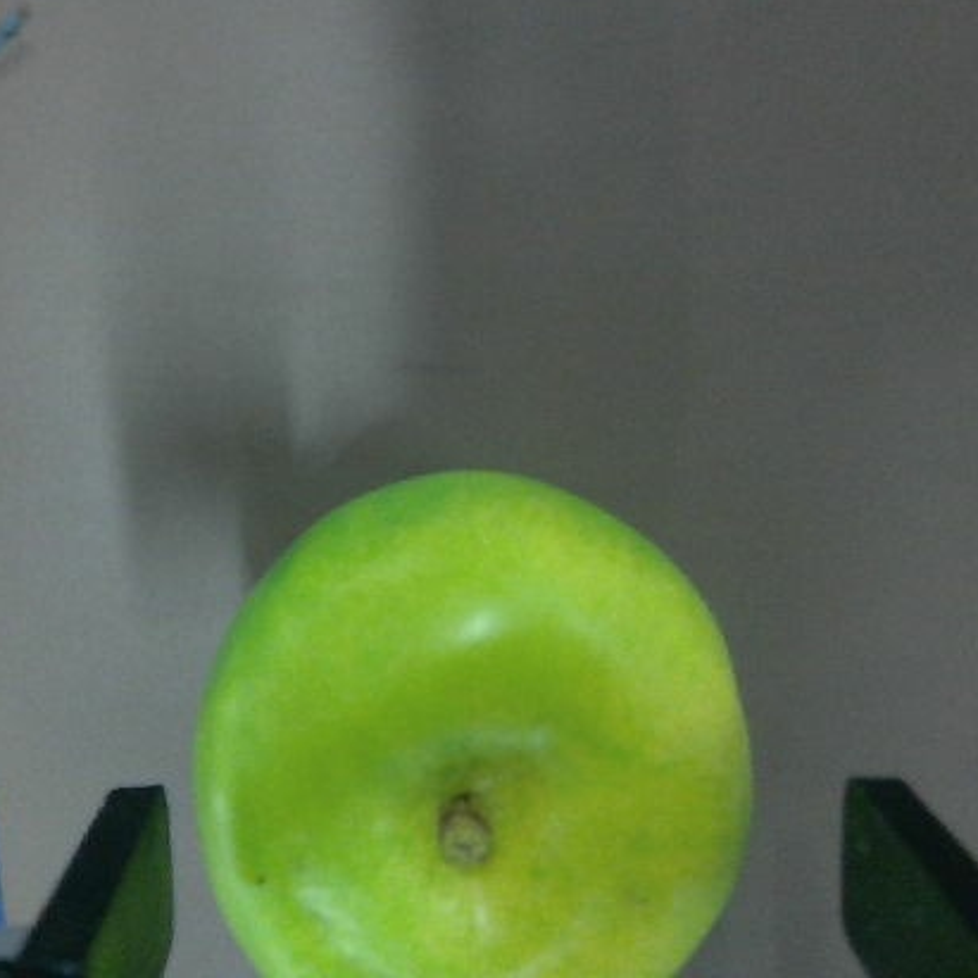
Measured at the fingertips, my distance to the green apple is 2.9 centimeters.
